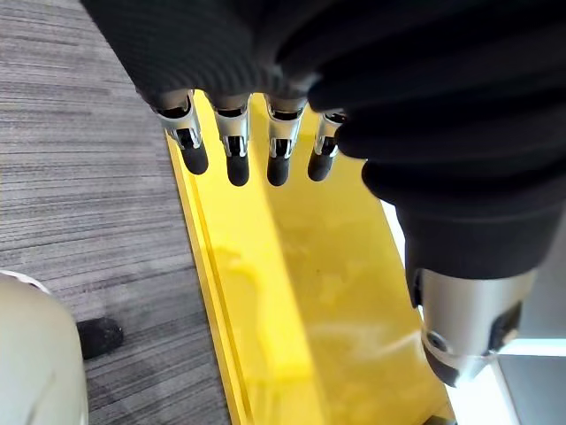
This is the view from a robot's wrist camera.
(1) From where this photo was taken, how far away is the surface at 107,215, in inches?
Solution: About 21.3in.
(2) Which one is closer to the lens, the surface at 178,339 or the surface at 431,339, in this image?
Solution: The surface at 431,339.
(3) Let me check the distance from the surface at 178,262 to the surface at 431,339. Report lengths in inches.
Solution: About 22.4in.
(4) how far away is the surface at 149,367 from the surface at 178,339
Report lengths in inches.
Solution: About 2.6in.
